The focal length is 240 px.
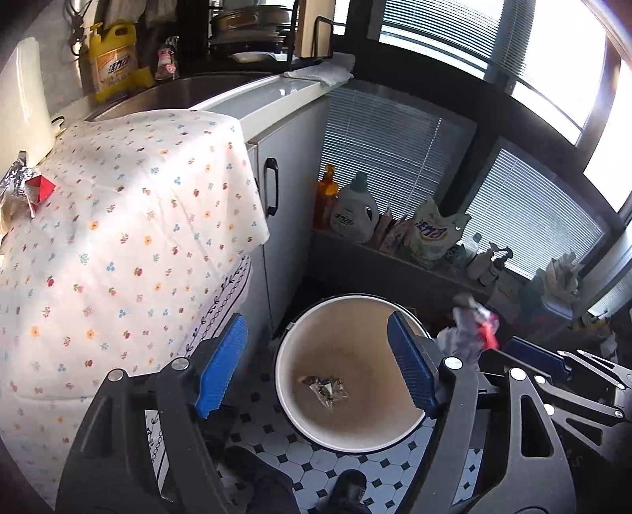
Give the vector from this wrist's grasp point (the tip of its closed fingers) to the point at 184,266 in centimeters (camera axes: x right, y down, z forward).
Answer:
(-12.9, -2.2, 8.3)

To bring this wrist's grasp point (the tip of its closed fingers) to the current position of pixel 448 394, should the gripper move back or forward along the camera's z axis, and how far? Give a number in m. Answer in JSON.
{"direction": "back", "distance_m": 0.072}

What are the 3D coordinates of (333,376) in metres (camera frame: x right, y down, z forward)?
(0.039, 0.260, 0.463)

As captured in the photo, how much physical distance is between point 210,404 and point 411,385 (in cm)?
7.4

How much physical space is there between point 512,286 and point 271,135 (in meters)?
1.095

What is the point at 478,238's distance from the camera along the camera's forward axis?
0.721 meters

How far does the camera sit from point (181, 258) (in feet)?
0.677

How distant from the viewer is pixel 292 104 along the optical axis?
13.00 inches

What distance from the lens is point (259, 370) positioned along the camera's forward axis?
0.899m

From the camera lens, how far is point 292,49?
0.357m

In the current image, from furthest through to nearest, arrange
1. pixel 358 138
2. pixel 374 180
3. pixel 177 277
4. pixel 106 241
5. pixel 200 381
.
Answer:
pixel 374 180, pixel 358 138, pixel 177 277, pixel 106 241, pixel 200 381

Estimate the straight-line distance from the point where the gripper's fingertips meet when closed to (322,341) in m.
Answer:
0.341

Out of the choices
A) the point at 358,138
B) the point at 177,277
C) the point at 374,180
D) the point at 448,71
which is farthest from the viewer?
the point at 374,180

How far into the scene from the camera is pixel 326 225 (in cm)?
89.1

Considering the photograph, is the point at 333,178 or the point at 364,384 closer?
the point at 364,384

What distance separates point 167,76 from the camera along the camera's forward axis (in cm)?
33.6

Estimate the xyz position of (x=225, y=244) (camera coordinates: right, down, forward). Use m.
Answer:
(-0.108, -0.011, 0.279)

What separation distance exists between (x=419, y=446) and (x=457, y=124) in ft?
4.020

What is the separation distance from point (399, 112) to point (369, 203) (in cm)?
31.5

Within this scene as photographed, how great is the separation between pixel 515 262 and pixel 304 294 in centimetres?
95.8

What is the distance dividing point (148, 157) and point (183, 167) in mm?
36

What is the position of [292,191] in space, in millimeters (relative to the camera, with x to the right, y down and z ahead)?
(-51, -137, 534)

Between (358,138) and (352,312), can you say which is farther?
(358,138)

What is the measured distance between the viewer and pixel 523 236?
0.689 m

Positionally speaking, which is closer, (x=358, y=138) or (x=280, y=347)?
(x=280, y=347)

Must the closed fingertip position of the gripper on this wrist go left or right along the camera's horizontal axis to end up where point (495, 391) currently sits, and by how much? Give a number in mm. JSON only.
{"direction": "right", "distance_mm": 66}

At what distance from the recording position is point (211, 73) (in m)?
0.430
